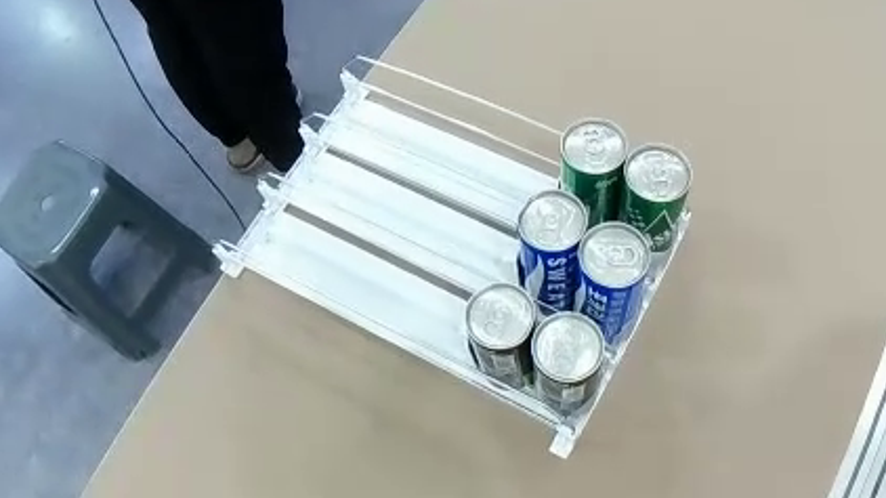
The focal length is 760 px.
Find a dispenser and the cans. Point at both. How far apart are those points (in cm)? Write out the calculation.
Dispenser: at (372, 213), depth ≈ 72.1 cm
Cans: at (582, 265), depth ≈ 52.2 cm
Difference across the image ≈ 17.7 cm
Depth difference = 72.1 - 52.2 = 19.9 cm
Distance = √(difference across the image² + depth difference²) = √(17.7² + 19.9²) = 26.6 cm
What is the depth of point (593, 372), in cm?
52.0
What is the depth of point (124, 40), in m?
2.080
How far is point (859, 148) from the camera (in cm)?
67.2
